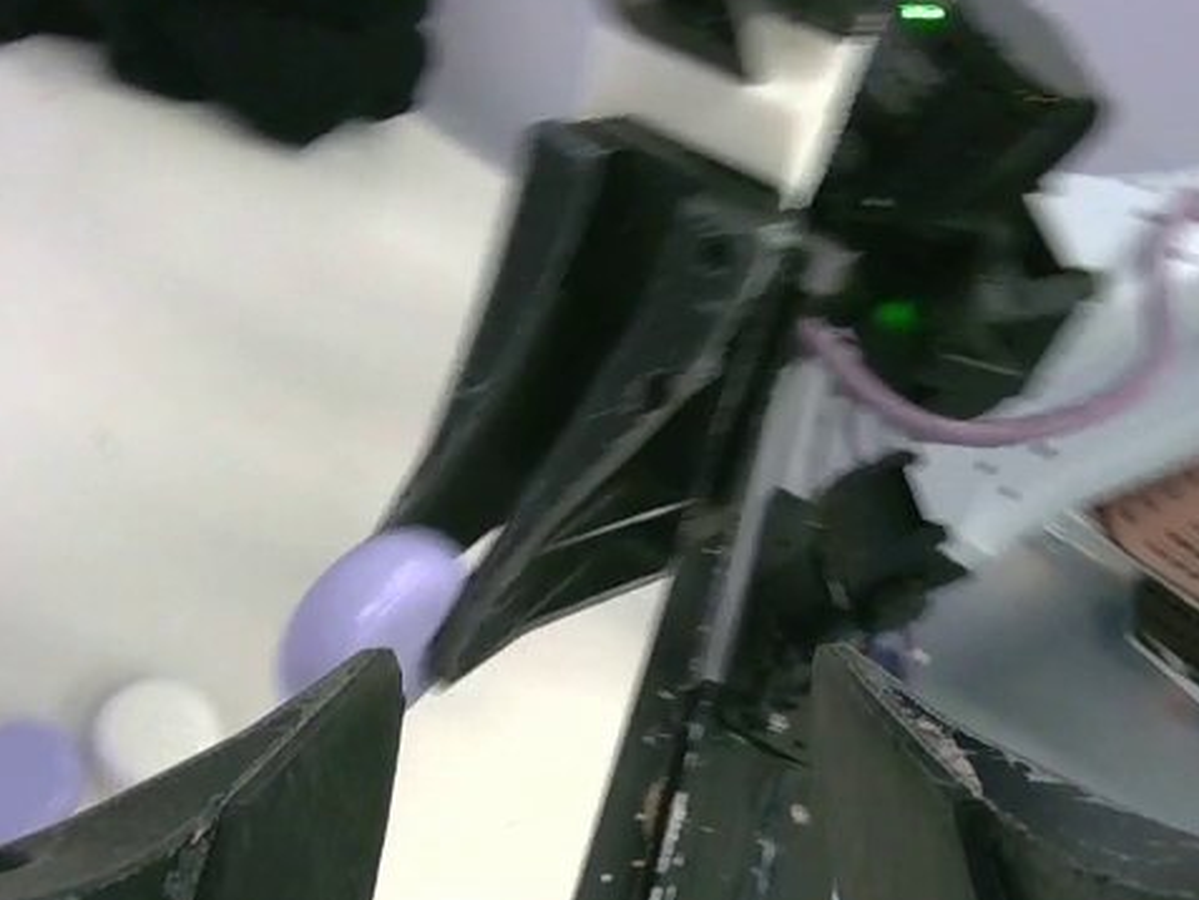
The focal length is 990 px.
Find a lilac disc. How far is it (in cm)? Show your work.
Location: (385, 597)
Edge pixels: (307, 595), (430, 638)
Size in the image = sqrt((430 - 307)**2 + (638 - 595)**2) = 130 px
Real size ~ 2.7 cm
Depth = focal length * real size / size in the image = 990 * 2.7 / 130 = 20.6 cm
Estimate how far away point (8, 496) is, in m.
0.445
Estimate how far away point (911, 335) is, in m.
0.324
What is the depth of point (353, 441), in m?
0.556
